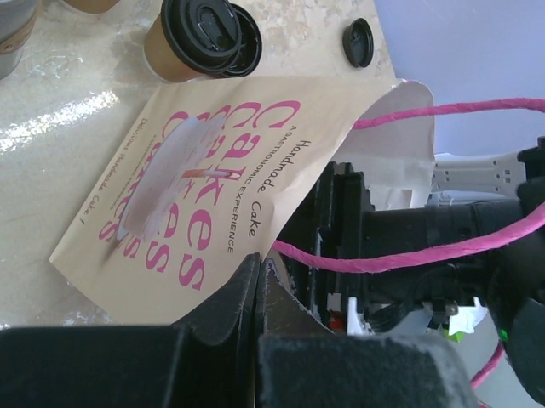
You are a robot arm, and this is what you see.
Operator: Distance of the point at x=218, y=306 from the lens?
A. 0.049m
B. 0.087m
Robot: B
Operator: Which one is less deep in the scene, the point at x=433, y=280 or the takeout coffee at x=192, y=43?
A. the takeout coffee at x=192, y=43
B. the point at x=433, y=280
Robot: B
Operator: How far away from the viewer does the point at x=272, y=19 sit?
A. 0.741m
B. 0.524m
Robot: B
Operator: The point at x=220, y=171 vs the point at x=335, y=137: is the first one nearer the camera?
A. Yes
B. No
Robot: B
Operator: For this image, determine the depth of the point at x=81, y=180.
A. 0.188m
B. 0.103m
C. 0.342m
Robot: C
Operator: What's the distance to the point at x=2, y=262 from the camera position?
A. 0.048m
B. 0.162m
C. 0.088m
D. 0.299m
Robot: D
